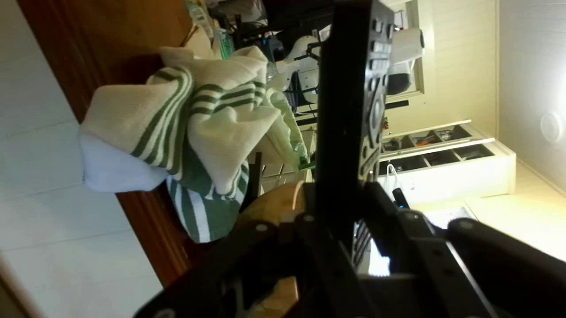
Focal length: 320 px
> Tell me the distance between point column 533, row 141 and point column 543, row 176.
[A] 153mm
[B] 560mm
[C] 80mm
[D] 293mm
D
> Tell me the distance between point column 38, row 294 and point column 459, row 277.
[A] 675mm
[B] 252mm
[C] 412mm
A
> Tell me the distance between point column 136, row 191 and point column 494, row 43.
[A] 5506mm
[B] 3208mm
B
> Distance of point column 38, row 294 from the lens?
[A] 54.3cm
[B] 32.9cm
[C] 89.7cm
A
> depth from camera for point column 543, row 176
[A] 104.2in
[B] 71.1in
A
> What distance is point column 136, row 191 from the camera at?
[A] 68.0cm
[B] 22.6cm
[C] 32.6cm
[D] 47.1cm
C
